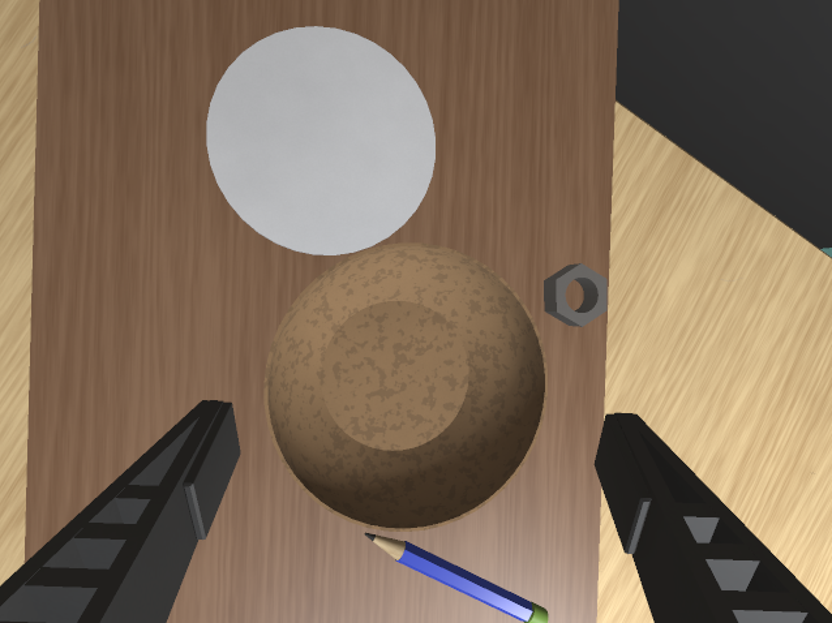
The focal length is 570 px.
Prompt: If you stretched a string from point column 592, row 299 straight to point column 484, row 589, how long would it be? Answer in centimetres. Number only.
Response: 14.4

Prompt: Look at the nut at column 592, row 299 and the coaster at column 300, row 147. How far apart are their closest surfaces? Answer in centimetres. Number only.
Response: 7.1

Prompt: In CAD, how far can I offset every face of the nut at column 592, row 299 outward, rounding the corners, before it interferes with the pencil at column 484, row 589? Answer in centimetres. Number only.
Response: 12.4

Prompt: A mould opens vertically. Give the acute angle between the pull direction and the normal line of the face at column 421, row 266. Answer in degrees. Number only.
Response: 56

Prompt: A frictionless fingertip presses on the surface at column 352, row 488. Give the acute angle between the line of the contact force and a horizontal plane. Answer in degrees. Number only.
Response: 33

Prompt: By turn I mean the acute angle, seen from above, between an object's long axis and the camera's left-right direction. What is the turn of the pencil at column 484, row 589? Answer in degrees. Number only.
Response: 30

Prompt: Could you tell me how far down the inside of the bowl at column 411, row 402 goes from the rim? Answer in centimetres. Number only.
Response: 3.6

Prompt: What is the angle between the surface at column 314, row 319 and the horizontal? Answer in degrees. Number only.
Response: 45

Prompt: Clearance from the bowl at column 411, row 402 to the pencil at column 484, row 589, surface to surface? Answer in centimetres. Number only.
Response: 2.4

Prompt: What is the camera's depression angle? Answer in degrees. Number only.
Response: 78

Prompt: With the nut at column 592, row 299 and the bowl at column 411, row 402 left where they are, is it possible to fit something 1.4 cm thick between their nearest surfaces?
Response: Yes.

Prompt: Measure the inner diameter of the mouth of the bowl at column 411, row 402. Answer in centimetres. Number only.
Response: 11.0

